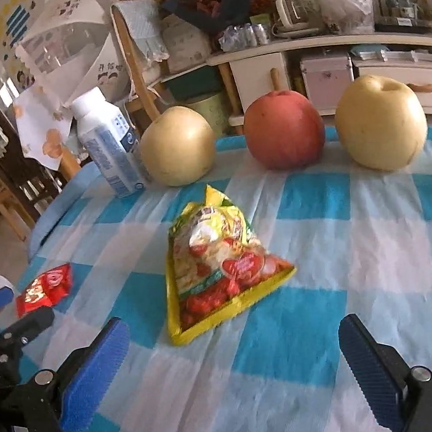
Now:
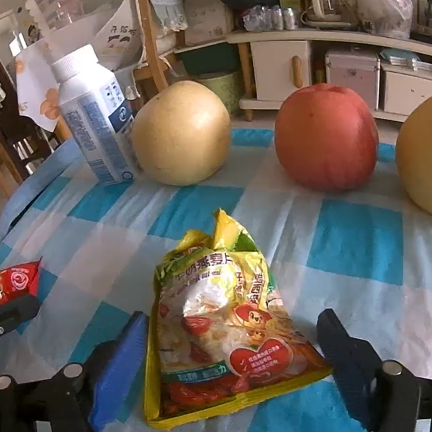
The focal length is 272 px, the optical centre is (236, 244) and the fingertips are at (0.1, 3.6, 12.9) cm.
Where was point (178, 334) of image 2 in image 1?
[188, 261]
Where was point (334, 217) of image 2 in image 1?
[296, 185]
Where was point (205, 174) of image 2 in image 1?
[200, 173]
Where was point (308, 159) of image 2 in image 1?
[269, 147]
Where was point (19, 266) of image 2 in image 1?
[54, 269]
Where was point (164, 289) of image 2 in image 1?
[176, 237]
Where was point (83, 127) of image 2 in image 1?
[100, 151]
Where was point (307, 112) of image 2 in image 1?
[260, 113]
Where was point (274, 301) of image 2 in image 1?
[253, 240]
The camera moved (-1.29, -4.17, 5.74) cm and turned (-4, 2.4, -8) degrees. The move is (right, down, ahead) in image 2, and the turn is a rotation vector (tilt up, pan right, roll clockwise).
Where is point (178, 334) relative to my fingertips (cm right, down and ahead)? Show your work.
Match in image 1: (188, 261)
Lens distortion: small
Corrected for the turn = (188, 261) rotated by (4, -2.4, 8) degrees = (176, 234)
Disparity in y = 234 − 334 = -100 px
Pixels from centre = 234 − 244 = -10 px
Depth = (focal length × move down − pixels from centre × move ahead) / disparity = (272 × (-4.17) − (-10) × 5.74) / (-100) = (-1134.24 − (-57.4)) / (-100) = -1076.84 / (-100) = 10.8 cm
Right of the camera ≈ -2.4 cm
Down from the camera ≈ 3.7 cm
From the fingertips = (right, down, depth) − fingertips = (-2.4, 3.7, 10.8) − (0.1, 3.6, 12.9) = (-2.5, 0.1, -2.1) cm
Would closing now pinch that exact spot? maybe
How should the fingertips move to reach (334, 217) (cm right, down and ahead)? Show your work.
Match in image 1: (296, 185)
Lens distortion: small
Corrected for the turn = (296, 185) rotated by (4, -2.4, 8) degrees = (294, 174)
Disparity in y = 174 − 217 = -43 px
Pixels from centre = 174 − 244 = -70 px
Depth = (focal length × move down − pixels from centre × move ahead) / disparity = (272 × (-4.17) − (-70) × 5.74) / (-43) = (-1134.24 − (-401.8)) / (-43) = -732.44 / (-43) = 17.0 cm
Right of the camera ≈ 6.4 cm
Down from the camera ≈ -1.8 cm
From the fingertips = (right, down, depth) − fingertips = (6.4, -1.8, 17.0) − (0.1, 3.6, 12.9) = (6.3, -5.4, 4.1) cm
Would closing now pinch that exact spot? no
